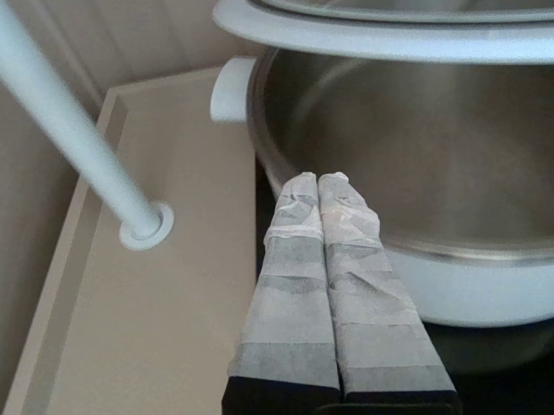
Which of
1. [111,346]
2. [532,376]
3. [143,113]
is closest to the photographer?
[532,376]

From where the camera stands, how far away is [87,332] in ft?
1.239

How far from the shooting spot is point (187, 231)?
424 millimetres

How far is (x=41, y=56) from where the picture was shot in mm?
285

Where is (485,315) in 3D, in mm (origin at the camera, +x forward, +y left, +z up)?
(295, -142, -74)

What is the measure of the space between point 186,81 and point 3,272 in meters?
0.288

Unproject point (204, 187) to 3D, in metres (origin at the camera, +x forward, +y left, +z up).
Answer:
(0.453, 0.074, 0.021)

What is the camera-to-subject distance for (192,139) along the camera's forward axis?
1.637 ft

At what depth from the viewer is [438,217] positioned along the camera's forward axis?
36.3cm

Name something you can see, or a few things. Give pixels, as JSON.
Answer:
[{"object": "lid", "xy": [454, 14]}]

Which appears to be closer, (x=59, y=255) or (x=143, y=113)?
(x=59, y=255)

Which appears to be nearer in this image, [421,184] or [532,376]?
[532,376]

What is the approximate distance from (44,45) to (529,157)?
0.515 metres

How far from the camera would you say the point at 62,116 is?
12.27 inches

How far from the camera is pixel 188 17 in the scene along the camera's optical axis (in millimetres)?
504

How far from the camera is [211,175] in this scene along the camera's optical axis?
461 mm

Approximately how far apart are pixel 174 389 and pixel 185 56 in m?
0.386

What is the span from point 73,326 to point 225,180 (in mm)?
194
